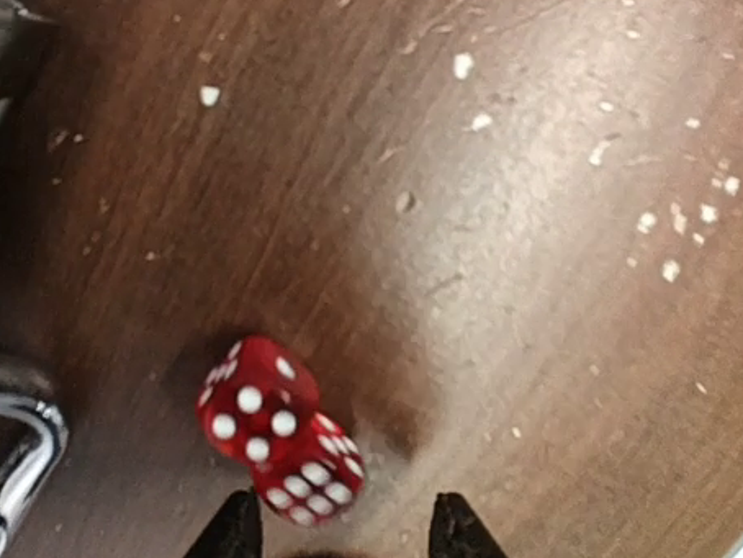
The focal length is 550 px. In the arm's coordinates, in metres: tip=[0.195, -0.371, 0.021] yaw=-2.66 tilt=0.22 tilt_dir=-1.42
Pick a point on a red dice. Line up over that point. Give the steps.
Red dice: at (262, 418)
Spot straight below the gripper: (345, 519)
Gap right in the picture: about -0.014 m
Gap up in the picture: about 0.025 m
Picture right, in the arm's axes = (cos(yaw), sin(yaw)) = (cos(-2.66), sin(-2.66)) = (-0.886, -0.463)
Picture up, in the arm's axes = (-sin(yaw), cos(yaw)) = (0.463, -0.886)
Move = gap right * picture right + gap up * picture up = -0.014 * (-0.886, -0.463) + 0.025 * (0.463, -0.886) = (0.024, -0.016) m
Goal = tip + move = (0.195, -0.371) + (0.024, -0.016) = (0.219, -0.387) m
Distance to move = sqrt(0.024^2 + (-0.016)^2) = 0.029 m
Lined up already (within 0.02 m)? 0.029 >= 0.02, so no
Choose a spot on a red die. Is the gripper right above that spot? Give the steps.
Red die: at (310, 486)
Spot straight below the gripper: (345, 519)
Gap right in the picture: about -0.006 m
Gap up in the picture: about 0.010 m
Picture right, in the arm's axes = (cos(yaw), sin(yaw)) = (cos(-2.66), sin(-2.66)) = (-0.886, -0.463)
Picture up, in the arm's axes = (-sin(yaw), cos(yaw)) = (0.463, -0.886)
Move = gap right * picture right + gap up * picture up = -0.006 * (-0.886, -0.463) + 0.010 * (0.463, -0.886) = (0.010, -0.006) m
Goal = tip + move = (0.195, -0.371) + (0.010, -0.006) = (0.205, -0.377) m
Distance to move = sqrt(0.010^2 + (-0.006)^2) = 0.012 m
Lined up (within 0.02 m)? 0.012 < 0.02, so yes
